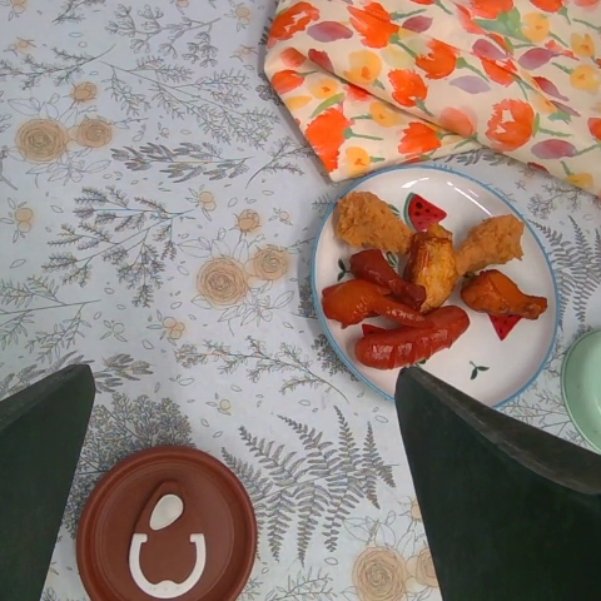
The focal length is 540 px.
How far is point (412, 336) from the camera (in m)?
0.386
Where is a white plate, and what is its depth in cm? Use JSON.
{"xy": [487, 366], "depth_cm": 41.8}
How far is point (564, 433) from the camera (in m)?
0.422
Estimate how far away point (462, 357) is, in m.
0.417
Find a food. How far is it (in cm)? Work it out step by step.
Position in the image: (491, 247)
Opposite edges: (456, 252), (522, 233)
Size in the image = sqrt((522 - 456)**2 + (252 - 233)**2) = 69 px
Physical size ~ 5.5 cm
Depth = focal length * physical size / size in the image = 540 * 5.5 / 69 = 43.0 cm
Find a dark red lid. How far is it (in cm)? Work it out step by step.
Position in the image: (167, 531)
Opposite edges: (79, 523), (256, 523)
Size in the image = 256 - 79 = 177 px
Physical size ~ 11.1 cm
Depth = focal length * physical size / size in the image = 540 * 11.1 / 177 = 33.9 cm
